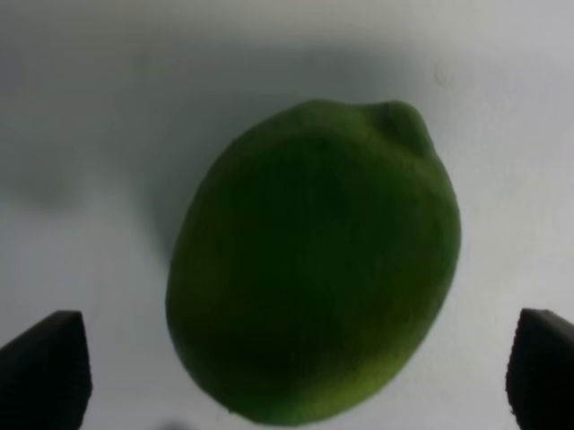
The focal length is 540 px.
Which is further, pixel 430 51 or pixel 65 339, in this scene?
pixel 430 51

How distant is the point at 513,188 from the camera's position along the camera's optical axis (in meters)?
0.156

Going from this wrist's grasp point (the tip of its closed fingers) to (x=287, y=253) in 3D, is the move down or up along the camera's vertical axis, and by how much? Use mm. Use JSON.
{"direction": "up", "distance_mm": 22}

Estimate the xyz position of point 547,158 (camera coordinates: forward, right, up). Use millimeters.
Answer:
(154, 72, 16)

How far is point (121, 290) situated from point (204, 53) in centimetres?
7.5

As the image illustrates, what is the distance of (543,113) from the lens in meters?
0.151

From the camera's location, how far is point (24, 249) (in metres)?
0.164

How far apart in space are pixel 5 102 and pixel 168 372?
0.305 feet

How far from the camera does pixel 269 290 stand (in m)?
0.108

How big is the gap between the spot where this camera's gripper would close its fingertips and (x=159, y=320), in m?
0.065

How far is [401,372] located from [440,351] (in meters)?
0.014

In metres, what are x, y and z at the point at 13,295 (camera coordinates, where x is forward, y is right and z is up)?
(0.168, -0.084, -0.024)

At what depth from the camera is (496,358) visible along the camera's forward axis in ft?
0.366

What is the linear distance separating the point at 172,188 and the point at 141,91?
2.8 cm

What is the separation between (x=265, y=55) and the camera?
14.9cm

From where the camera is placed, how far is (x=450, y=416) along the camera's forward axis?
0.175 m

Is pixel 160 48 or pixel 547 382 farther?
pixel 160 48

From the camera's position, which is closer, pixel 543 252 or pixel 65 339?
pixel 65 339

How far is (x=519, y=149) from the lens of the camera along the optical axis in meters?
0.153

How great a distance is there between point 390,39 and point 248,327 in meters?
0.086

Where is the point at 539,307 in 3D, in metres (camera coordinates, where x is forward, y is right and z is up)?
(0.165, 0.075, -0.028)

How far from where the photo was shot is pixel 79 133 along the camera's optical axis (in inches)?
6.11

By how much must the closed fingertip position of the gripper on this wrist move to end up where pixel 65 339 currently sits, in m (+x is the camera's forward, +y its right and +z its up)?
(-0.018, -0.044, 0.007)

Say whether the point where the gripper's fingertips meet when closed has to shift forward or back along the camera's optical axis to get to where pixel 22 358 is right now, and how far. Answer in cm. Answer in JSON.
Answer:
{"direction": "back", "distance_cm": 2.7}
